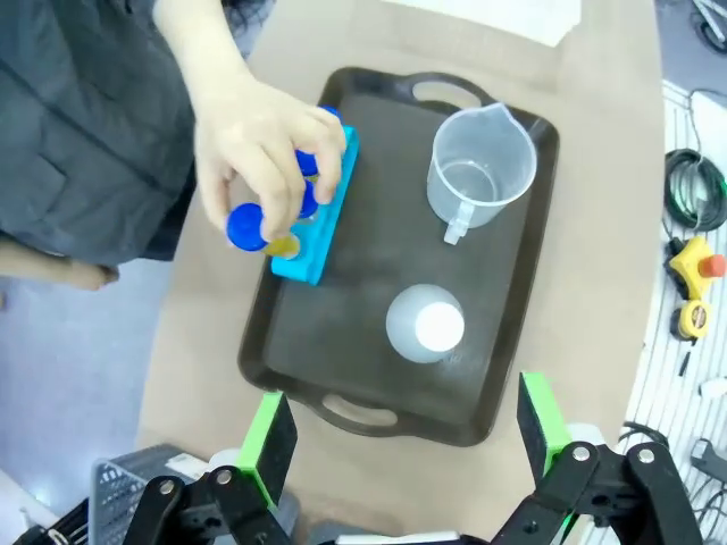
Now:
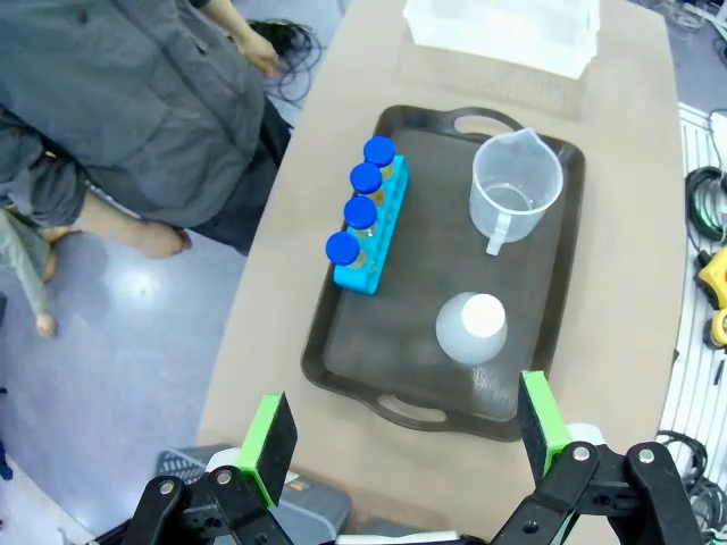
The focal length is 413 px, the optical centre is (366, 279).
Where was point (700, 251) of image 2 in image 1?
[672, 237]
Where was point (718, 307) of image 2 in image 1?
[688, 297]
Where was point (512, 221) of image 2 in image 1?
[476, 210]
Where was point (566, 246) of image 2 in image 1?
[533, 234]
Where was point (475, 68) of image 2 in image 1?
[439, 28]
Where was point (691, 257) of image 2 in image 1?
[662, 243]
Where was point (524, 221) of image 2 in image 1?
[488, 209]
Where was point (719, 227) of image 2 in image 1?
[694, 213]
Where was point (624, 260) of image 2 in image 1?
[595, 250]
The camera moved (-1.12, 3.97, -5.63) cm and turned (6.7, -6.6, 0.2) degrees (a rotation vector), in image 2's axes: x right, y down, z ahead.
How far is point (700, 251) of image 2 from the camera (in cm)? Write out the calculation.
Same point in image 1: (672, 237)
Lens distortion: too large to triangulate
Depth ~ 55.3 cm
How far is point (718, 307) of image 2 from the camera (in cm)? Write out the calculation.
Same point in image 1: (688, 297)
Lens distortion: too large to triangulate
Depth ~ 53.2 cm
